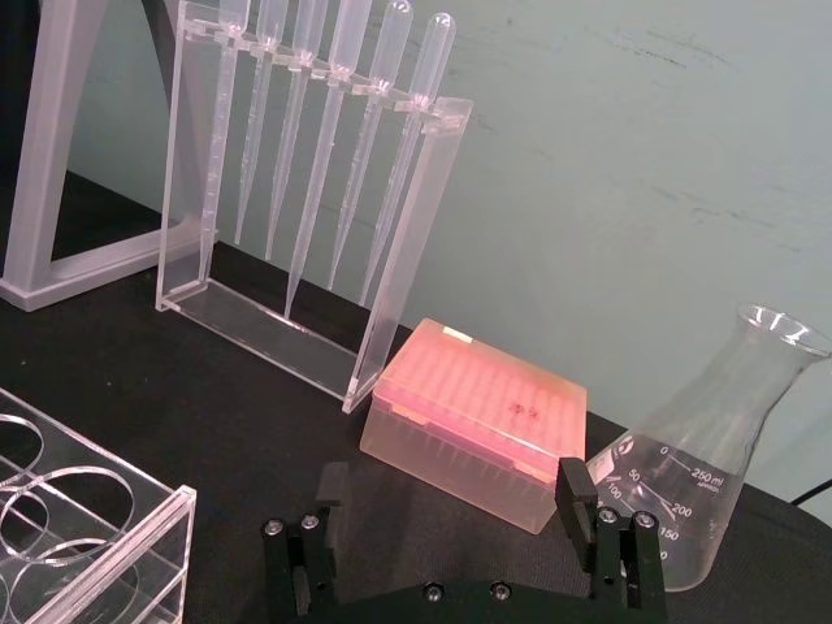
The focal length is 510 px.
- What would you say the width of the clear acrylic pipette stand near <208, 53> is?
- 159 millimeters.
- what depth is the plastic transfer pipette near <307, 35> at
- 261 millimeters.
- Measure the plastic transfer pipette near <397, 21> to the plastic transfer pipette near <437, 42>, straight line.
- 23 millimeters.
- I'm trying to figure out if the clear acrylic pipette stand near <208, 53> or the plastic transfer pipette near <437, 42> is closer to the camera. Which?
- The plastic transfer pipette.
